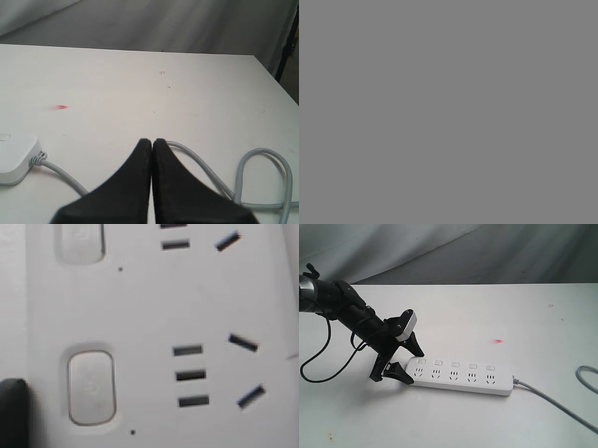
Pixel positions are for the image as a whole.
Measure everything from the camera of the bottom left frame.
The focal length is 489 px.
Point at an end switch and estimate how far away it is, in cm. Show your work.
Position in the image: (92, 384)
Opposite edges: (91, 351), (91, 425)
Size in pixels = 425 − 351 = 74 px
True size ≈ 1.7 cm
Depth = focal length × true size / size in pixels = 489 × 1.7 / 74 = 11.2 cm
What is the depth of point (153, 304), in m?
0.12
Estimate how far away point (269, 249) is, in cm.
12.3
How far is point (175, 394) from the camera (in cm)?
11.3
